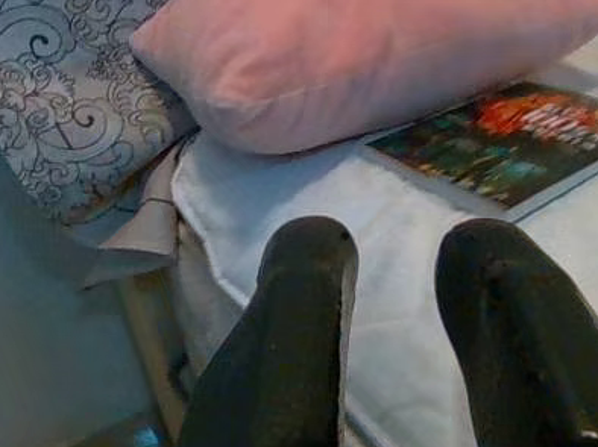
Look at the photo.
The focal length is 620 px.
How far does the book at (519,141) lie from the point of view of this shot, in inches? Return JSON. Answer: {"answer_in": 17.5}
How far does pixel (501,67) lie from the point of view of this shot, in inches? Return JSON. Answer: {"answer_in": 19.9}
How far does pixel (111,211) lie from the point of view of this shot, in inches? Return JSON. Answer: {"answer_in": 23.5}
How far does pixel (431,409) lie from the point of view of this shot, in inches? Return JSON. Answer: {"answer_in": 12.0}
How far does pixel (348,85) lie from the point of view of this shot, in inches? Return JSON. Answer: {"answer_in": 17.3}
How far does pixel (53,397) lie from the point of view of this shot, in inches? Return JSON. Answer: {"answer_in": 34.8}
